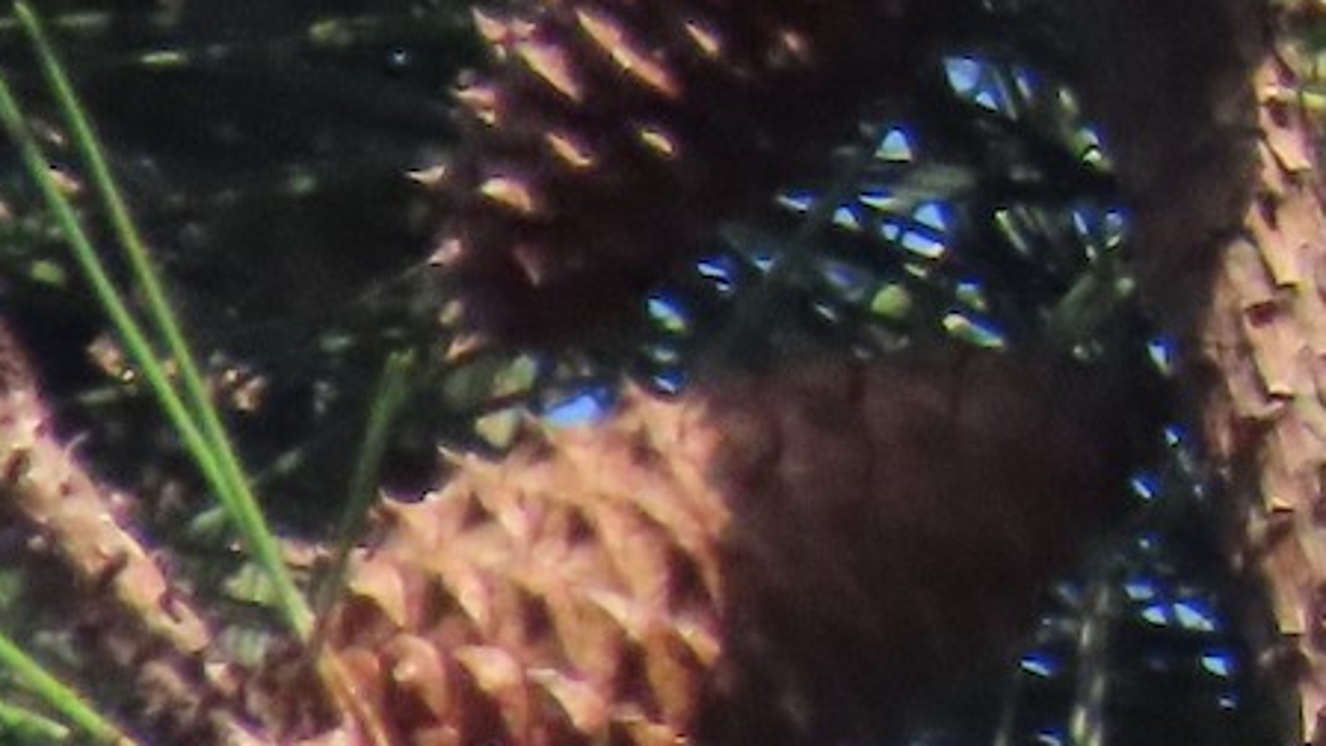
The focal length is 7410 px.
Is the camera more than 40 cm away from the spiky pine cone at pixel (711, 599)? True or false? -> True.
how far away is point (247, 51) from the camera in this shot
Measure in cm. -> 109.8
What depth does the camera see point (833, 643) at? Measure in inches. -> 39.4
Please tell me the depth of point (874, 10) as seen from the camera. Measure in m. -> 1.019
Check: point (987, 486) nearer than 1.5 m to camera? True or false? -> True.
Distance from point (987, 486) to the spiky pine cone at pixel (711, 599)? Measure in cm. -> 4.8
